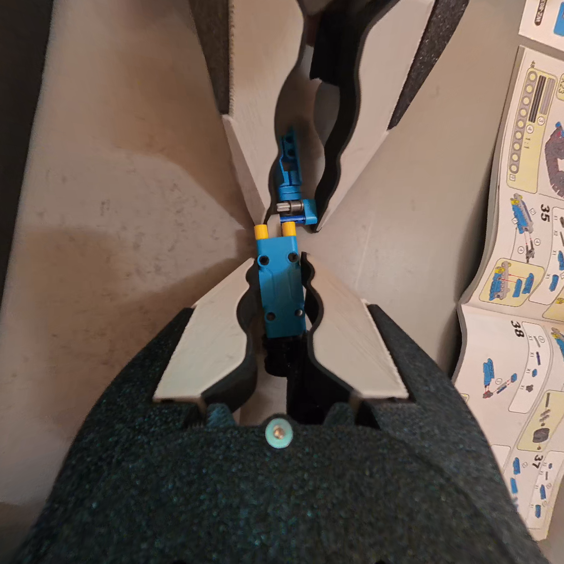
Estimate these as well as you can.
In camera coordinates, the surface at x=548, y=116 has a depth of 17 cm.
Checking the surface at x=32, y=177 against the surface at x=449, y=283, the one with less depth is the surface at x=32, y=177.
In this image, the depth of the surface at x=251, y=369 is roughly 7 cm.
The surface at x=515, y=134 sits 17 cm from the camera.
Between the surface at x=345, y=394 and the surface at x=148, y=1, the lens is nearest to the surface at x=345, y=394.
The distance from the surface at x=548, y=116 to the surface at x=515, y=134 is 3 cm.
